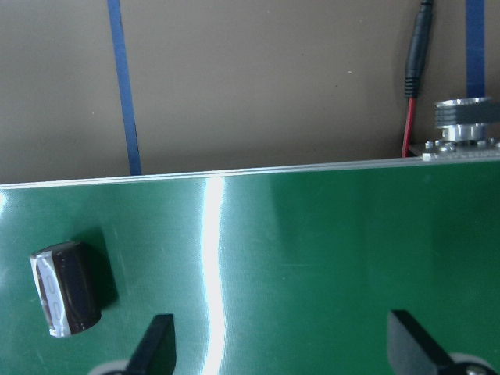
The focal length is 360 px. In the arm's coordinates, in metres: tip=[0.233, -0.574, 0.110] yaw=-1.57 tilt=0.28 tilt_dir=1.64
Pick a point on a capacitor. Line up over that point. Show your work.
Capacitor: pixel (59, 266)
Going straight down, the gripper lands at: (294, 285)
Offset right in the image ≈ -0.142 m
Offset up in the image ≈ 0.006 m
Image right, in the arm's axes = (cos(yaw), sin(yaw)) = (cos(-1.57), sin(-1.57)) = (0.001, -1.000)
Image up, in the arm's axes = (-sin(yaw), cos(yaw)) = (1.000, 0.001)
Move = offset right · image right + offset up · image up = -0.142 · (0.001, -1.000) + 0.006 · (1.000, 0.001) = (0.006, 0.142) m
Goal = tip + move = (0.233, -0.574) + (0.006, 0.142) = (0.239, -0.432) m
Distance to move = √(0.006² + 0.142²) = 0.142 m
Lined up to begin with (within 0.02 m)? 0.142 ≥ 0.02, so no
